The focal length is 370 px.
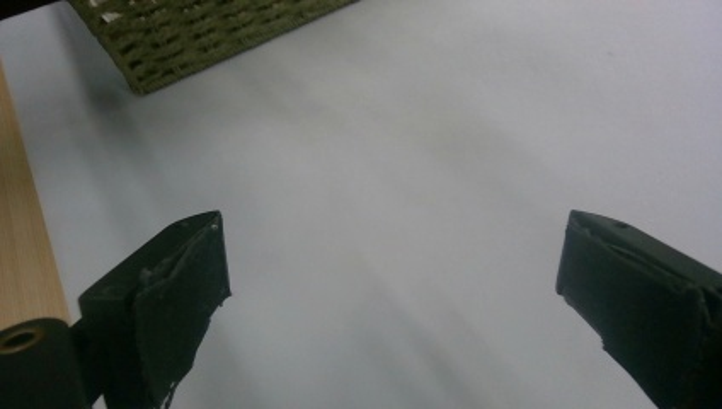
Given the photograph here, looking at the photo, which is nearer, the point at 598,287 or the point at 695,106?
the point at 598,287

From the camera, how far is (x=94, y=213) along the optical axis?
218 millimetres

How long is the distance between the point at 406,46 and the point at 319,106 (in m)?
0.087

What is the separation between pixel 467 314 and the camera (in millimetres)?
176

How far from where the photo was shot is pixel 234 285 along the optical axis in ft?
0.625

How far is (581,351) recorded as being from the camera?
164mm

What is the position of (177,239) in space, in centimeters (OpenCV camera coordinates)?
(-3.7, 0.7, 7.5)

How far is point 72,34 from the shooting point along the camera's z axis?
31.1cm

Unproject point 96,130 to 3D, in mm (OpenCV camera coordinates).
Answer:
(-182, -51, 253)

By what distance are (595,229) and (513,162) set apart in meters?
0.149

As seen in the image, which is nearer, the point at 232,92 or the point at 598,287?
the point at 598,287

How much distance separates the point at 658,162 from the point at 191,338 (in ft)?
0.842

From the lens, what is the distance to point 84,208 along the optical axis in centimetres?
22.1

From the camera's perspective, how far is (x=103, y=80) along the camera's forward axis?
0.915 feet

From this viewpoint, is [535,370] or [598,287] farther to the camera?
[535,370]

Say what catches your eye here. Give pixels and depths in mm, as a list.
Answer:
- basket (212,34): 263 mm

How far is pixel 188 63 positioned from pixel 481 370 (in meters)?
0.272

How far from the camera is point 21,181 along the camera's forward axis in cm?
23.6
